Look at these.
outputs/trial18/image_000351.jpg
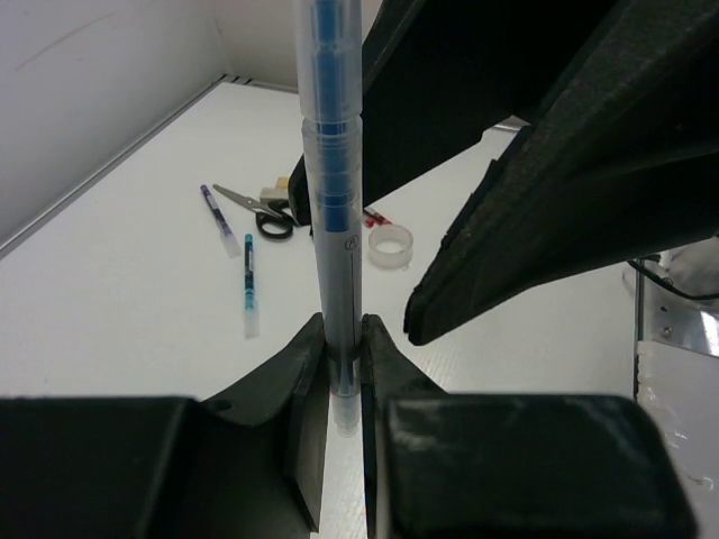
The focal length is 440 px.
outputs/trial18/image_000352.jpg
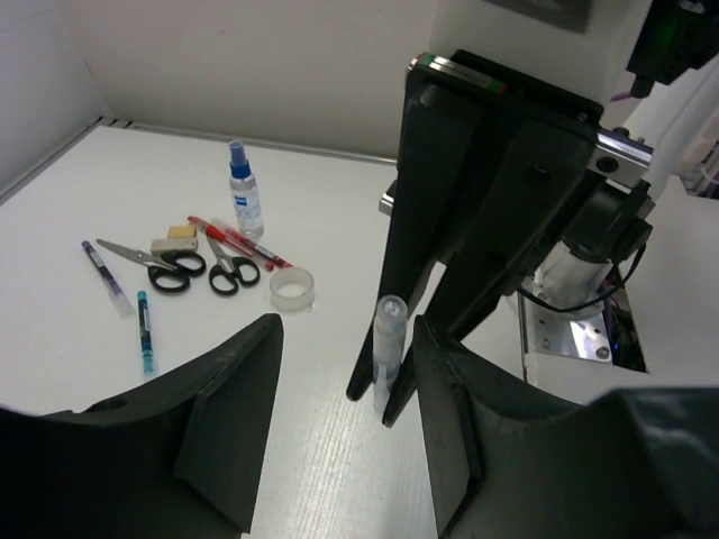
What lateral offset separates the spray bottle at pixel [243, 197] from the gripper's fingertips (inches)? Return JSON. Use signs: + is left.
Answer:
{"left_in": 5.4}
